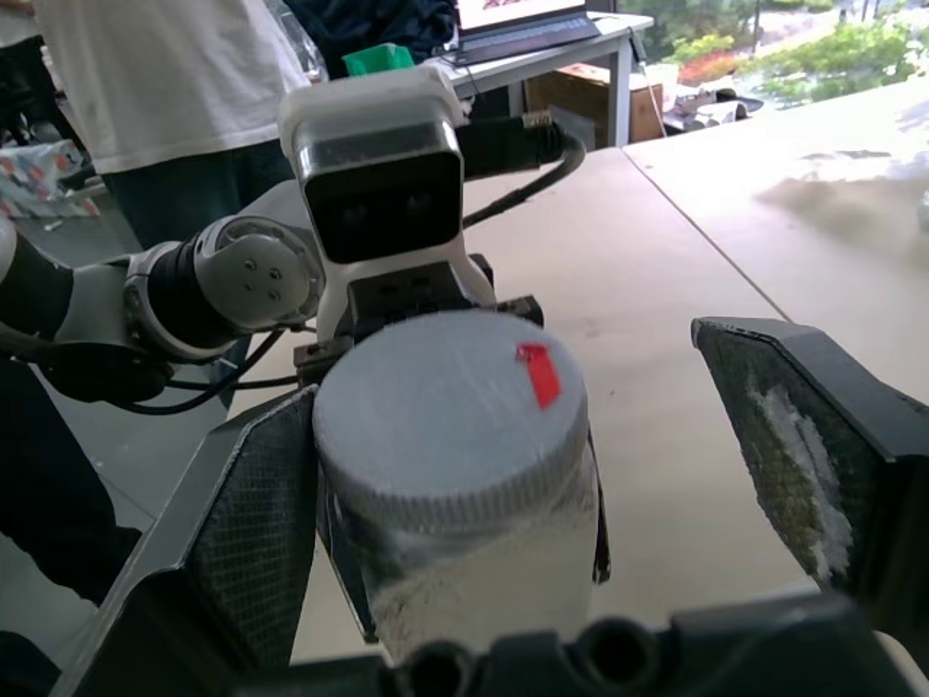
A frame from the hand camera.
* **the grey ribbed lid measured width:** 0.04 m
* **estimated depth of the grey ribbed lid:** 0.09 m
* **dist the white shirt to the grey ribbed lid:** 1.05 m
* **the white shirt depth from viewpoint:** 0.92 m
